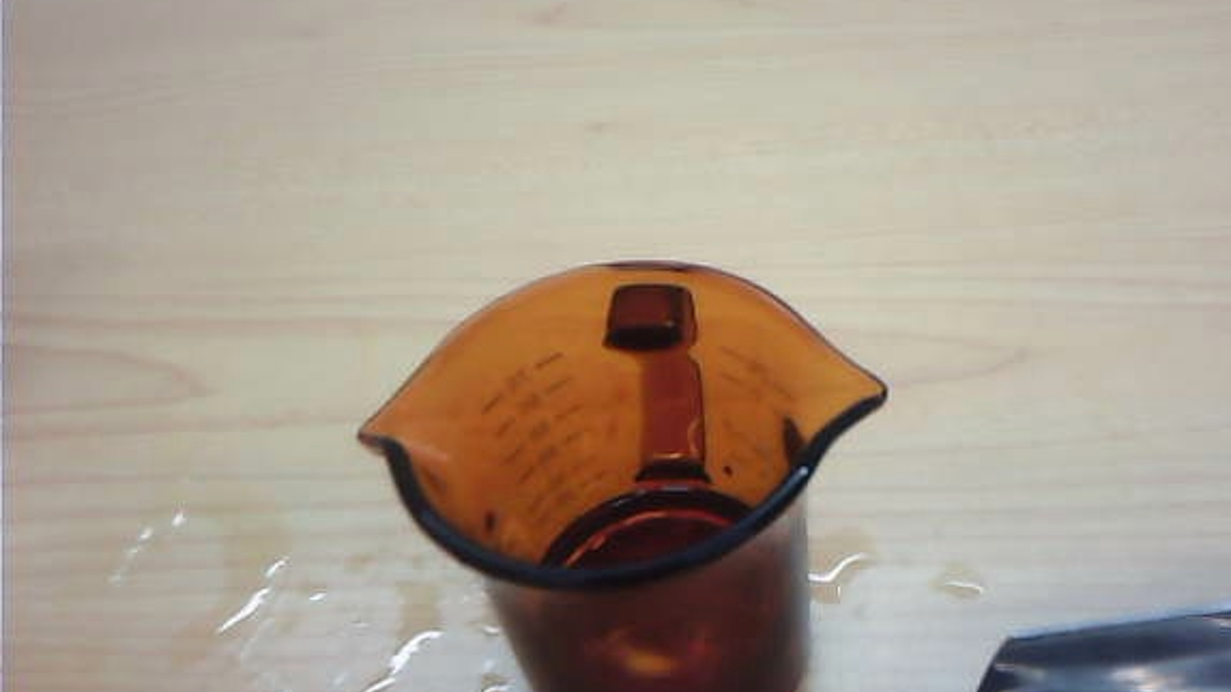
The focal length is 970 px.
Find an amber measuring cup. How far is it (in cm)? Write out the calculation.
Pixel: (613, 437)
Edges: (536, 281), (798, 677)
Apparent size = √((798 - 536)² + (677 - 281)²) = 475 px
Real size ≈ 7.8 cm
Depth = focal length × real size / apparent size = 970 × 7.8 / 475 = 15.9 cm
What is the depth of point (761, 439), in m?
0.158
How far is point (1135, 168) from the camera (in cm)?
25.9
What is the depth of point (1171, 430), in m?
0.197
